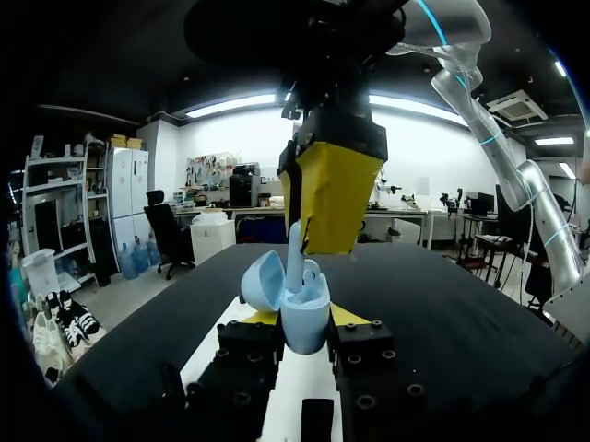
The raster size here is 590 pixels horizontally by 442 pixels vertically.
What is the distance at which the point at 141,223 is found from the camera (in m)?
2.34

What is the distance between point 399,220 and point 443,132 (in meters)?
1.94

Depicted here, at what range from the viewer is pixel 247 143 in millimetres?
2918

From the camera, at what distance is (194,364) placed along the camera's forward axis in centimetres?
14.4

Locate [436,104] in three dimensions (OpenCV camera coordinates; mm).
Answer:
(2045, -2041, 2098)

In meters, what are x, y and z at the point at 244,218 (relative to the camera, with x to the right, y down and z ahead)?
(-0.937, -0.195, 2.752)

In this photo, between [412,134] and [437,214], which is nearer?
[437,214]

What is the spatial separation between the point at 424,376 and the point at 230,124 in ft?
12.31

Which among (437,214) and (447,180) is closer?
(437,214)

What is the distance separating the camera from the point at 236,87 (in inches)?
92.47

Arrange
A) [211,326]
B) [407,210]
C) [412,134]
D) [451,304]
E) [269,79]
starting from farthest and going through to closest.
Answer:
1. [412,134]
2. [269,79]
3. [407,210]
4. [451,304]
5. [211,326]

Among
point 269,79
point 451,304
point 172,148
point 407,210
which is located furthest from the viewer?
point 172,148

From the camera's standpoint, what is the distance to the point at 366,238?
2859mm

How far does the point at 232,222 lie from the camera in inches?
90.18

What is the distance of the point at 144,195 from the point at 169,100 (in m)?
1.85

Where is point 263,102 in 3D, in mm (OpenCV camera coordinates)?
(-722, -2061, 2542)

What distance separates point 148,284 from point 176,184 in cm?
222.0

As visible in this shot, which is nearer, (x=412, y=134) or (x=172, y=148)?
(x=412, y=134)

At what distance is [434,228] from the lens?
9.336ft

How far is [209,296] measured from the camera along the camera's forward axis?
0.31 m

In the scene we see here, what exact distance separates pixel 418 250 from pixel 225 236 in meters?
2.03

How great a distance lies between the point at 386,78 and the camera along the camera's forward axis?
6.843 feet

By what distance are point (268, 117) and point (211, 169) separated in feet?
4.42
